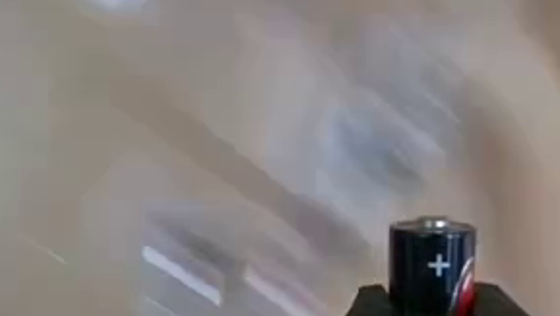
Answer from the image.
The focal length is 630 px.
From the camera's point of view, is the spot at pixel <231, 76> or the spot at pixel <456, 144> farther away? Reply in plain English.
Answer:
The spot at pixel <231, 76>.
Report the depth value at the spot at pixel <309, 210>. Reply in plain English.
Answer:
Looks like 211 mm.
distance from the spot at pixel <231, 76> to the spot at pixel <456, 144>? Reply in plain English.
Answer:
Roughly 87 mm in a straight line.
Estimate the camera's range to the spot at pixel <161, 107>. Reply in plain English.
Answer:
Maybe 246 mm.
